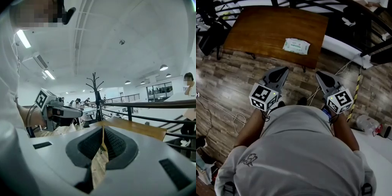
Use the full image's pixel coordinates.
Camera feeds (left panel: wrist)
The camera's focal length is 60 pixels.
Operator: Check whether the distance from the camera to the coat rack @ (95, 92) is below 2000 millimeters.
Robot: Yes.
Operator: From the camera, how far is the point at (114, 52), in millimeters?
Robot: About 2754 millimeters.
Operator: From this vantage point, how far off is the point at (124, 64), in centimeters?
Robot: About 381.6 centimeters.
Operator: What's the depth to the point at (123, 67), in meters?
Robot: About 4.225 meters.
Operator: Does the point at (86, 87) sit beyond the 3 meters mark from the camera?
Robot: Yes.
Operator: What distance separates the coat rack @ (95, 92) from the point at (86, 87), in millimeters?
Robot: About 3911 millimeters.
